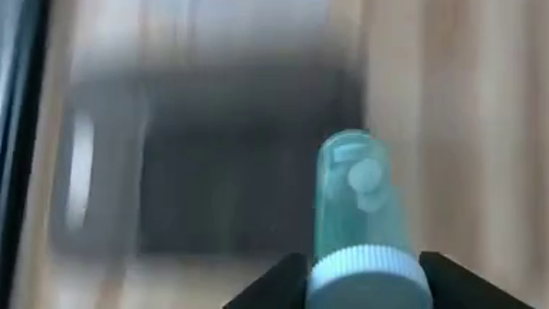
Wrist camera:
[request] The point at [247, 125] — depth?
[a] 19.4 centimeters
[b] 9.8 centimeters
[c] 75.7 centimeters
[d] 38.3 centimeters
[reply] [d]
[request] Measure how far the point at [124, 207] and the point at [63, 86] are from each other.
[a] 13.4 centimeters
[b] 19.0 centimeters
[c] 9.4 centimeters
[d] 26.9 centimeters
[reply] [a]
[request] I wonder if the point at [426, 114] is further away from the camera than the point at [63, 86].
[a] No
[b] Yes
[reply] [a]
[request] Straight-line distance, the point at [84, 130] to the point at [426, 114]?
[a] 14.1 centimeters
[b] 28.8 centimeters
[reply] [b]
[request] I need to know if the point at [84, 130] is closer than 60 centimeters to the camera.
[a] Yes
[b] No
[reply] [a]
[request] Quick one: depth of the point at [213, 48]?
[a] 64.6 centimeters
[b] 41.5 centimeters
[reply] [b]
[request] What is the distance between the camera and the point at [124, 207]?
[a] 9.2 centimeters
[b] 80.1 centimeters
[c] 18.9 centimeters
[d] 38.9 centimeters
[reply] [d]
[request] Taking 60 centimeters as the threshold, is the point at [15, 230] beyond it from the camera?
[a] Yes
[b] No
[reply] [b]
